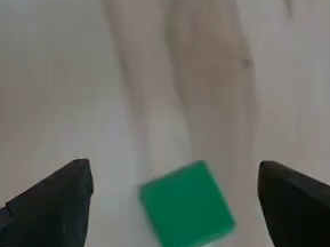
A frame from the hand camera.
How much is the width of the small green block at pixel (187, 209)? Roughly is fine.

Just about 3 centimeters.

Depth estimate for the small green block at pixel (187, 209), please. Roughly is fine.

Depth: 16 centimeters.

